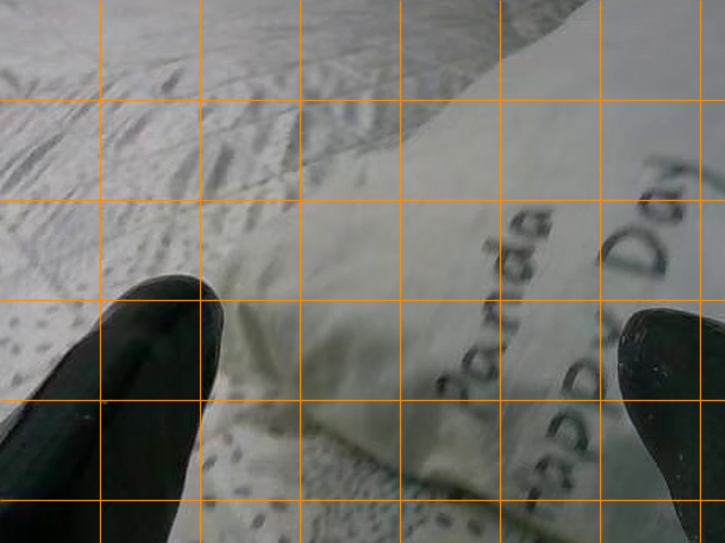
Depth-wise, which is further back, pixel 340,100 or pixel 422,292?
My answer is pixel 340,100.
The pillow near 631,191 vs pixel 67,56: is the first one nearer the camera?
yes
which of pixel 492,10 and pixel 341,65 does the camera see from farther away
Pixel 492,10 is further away.
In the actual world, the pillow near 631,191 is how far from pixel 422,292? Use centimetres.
I'd say 9 centimeters.
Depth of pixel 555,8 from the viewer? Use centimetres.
Close to 93 centimeters.
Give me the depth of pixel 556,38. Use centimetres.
About 42 centimeters from the camera.
